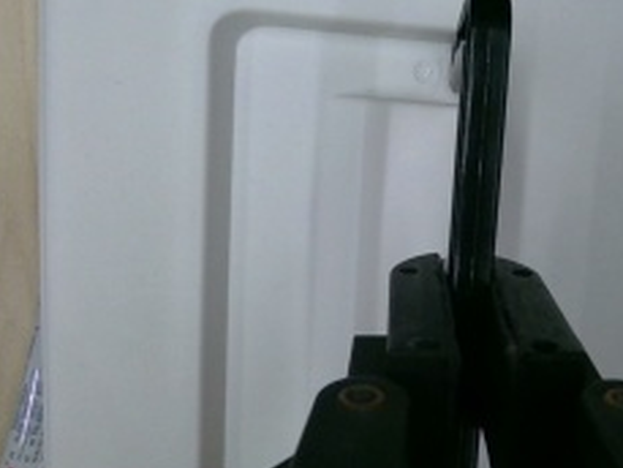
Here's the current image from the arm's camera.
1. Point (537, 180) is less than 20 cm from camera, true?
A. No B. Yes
B
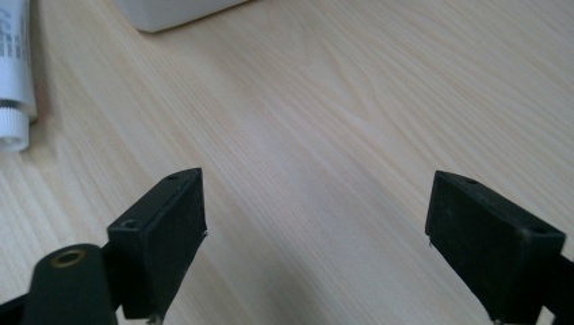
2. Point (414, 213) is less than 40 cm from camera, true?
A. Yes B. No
A
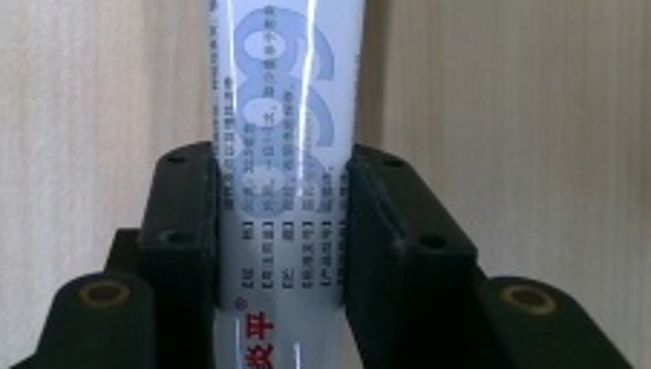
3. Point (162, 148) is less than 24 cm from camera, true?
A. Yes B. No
A
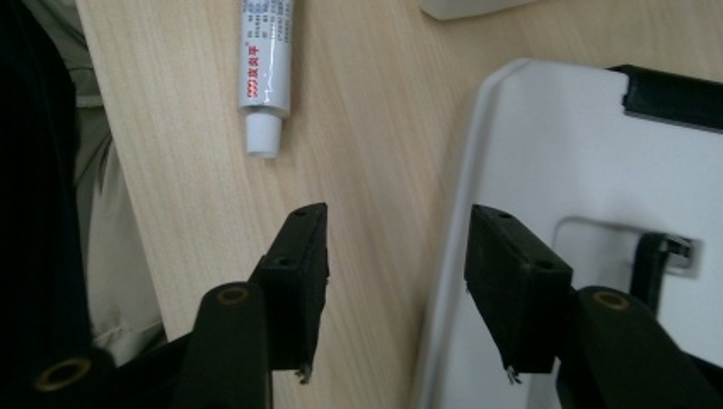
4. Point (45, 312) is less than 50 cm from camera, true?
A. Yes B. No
A
